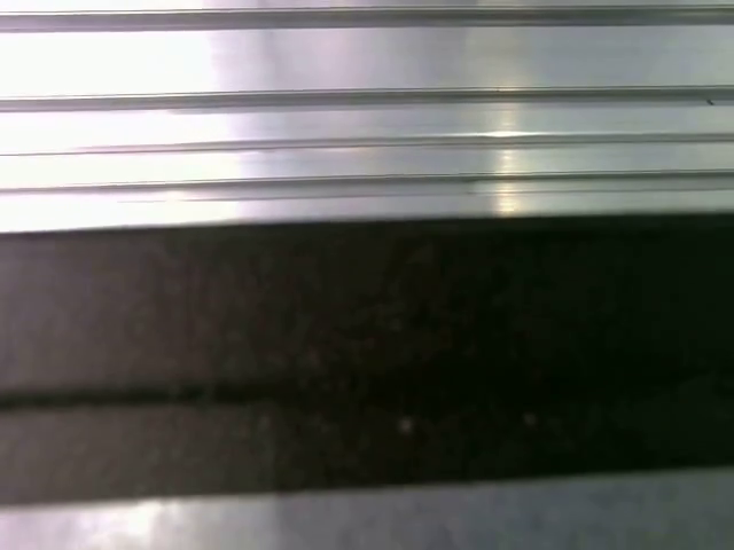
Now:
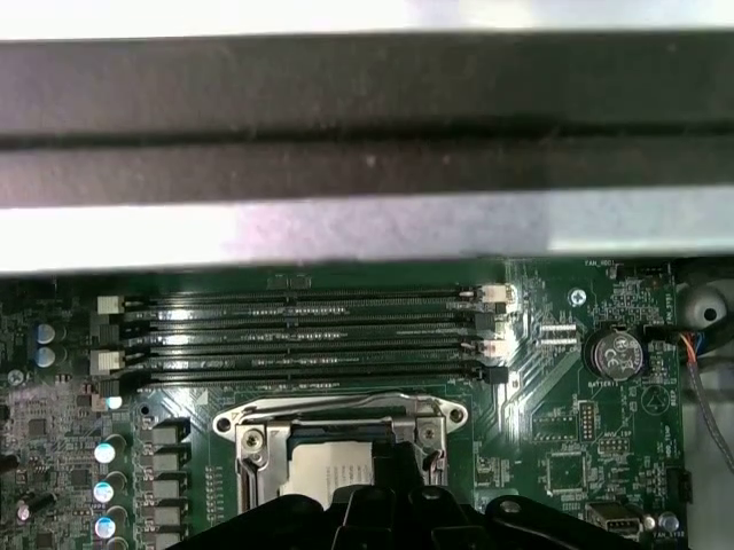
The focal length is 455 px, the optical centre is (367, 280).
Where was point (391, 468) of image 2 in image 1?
out of view
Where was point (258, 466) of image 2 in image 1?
out of view
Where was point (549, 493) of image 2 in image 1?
out of view
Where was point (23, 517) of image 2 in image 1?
out of view
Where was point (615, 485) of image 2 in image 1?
out of view
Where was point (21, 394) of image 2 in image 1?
out of view
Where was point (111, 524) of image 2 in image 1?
out of view
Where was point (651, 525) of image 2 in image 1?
out of view
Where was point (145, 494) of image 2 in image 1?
out of view
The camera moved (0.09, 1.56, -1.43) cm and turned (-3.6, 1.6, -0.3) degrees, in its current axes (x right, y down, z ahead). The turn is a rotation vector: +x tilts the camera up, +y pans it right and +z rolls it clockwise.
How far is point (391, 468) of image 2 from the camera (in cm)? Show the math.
Match in image 1: out of view, so can't triangulate
Estimated depth ≈ 13.8 cm
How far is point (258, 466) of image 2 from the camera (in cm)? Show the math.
Match in image 1: out of view, so can't triangulate
Estimated depth ≈ 17.8 cm
